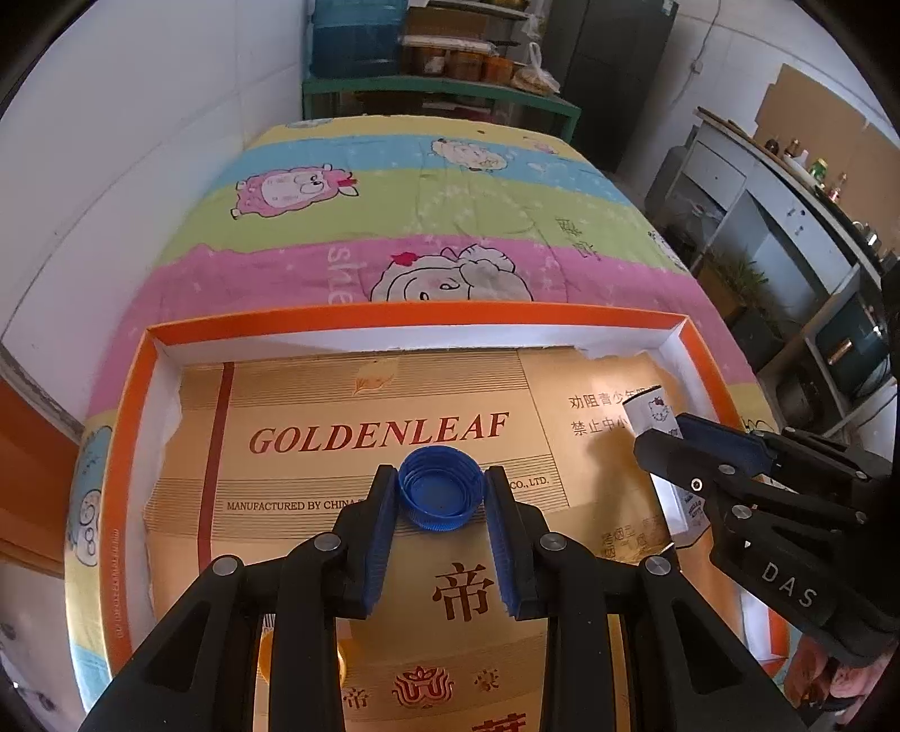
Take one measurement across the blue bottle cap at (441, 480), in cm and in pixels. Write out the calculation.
True size ≈ 3.2 cm
Opposite edges: (441, 445), (441, 532)
Apparent size = 532 - 445 = 87 px
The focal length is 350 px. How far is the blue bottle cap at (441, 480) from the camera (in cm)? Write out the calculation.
Distance = focal length * true size / apparent size = 350 * 3.2 / 87 = 12.9 cm
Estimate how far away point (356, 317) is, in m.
0.14
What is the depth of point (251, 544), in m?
0.10
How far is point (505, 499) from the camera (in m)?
0.10
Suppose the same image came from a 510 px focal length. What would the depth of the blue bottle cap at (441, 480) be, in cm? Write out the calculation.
Distance = focal length * true size / apparent size = 510 * 3.2 / 87 = 18.8 cm
